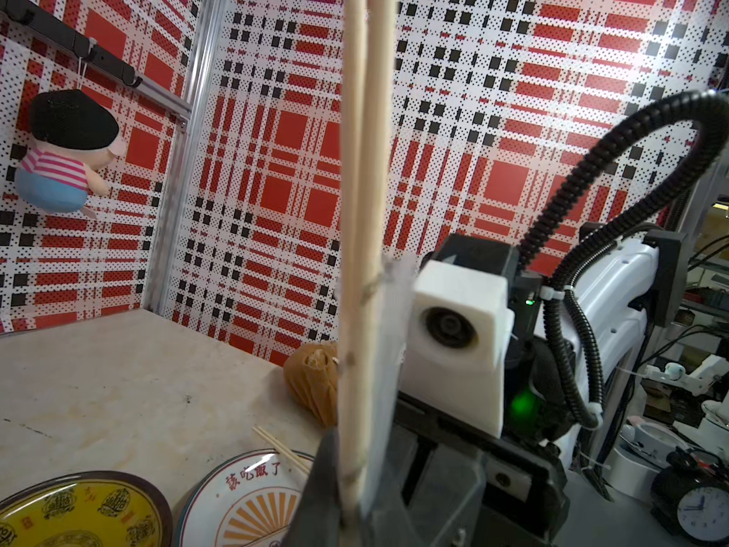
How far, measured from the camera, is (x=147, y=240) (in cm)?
70.4

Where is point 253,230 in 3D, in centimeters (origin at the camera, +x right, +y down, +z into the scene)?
(-26.5, -9.5, 71.7)

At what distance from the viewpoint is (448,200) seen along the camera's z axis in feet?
2.120

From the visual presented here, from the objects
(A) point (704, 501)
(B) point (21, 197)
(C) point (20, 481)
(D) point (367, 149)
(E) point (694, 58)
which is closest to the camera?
(D) point (367, 149)

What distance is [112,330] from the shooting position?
1.853 ft

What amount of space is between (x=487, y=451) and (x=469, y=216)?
559mm

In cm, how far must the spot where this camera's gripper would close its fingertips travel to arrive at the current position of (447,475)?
5.1

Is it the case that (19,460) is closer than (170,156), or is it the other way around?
(19,460)

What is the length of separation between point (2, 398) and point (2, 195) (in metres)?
0.296

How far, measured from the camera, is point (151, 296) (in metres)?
0.740

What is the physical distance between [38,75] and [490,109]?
30.20 inches

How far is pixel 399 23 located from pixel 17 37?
0.635m

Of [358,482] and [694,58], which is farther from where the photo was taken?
[694,58]

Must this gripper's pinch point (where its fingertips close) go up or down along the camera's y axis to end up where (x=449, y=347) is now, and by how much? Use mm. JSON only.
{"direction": "up", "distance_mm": 24}

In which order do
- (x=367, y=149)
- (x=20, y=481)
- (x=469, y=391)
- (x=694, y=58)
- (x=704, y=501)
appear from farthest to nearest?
(x=694, y=58), (x=704, y=501), (x=20, y=481), (x=469, y=391), (x=367, y=149)

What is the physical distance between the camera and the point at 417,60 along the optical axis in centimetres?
64.0

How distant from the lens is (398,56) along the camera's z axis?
645mm

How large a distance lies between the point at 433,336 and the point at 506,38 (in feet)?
2.349

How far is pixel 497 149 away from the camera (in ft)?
2.058

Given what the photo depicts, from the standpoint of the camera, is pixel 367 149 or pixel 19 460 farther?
pixel 19 460

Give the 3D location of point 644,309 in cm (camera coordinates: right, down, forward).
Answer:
(31.1, 3.7, 36.2)

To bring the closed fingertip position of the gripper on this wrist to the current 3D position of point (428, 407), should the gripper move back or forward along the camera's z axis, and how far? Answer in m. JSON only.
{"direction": "forward", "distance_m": 0.052}

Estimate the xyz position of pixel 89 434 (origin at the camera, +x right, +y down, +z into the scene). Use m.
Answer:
(-0.322, 0.177, 0.344)

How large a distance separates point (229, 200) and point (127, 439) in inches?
20.02

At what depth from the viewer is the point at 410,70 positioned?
64.3 centimetres

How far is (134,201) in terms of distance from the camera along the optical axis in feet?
2.117

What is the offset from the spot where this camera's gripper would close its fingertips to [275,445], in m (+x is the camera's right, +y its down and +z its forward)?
(-0.108, 0.155, 0.291)
